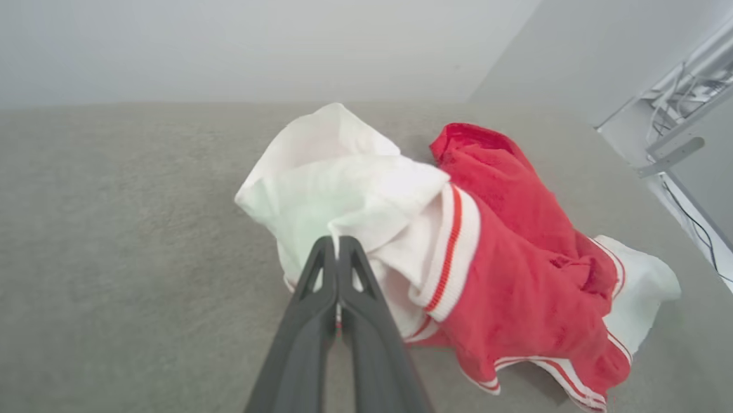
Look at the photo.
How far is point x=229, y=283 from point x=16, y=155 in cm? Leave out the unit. 18
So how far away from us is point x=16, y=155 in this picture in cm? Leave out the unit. 21
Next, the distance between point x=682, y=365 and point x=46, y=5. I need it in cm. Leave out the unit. 66
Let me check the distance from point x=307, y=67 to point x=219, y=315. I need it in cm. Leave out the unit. 36
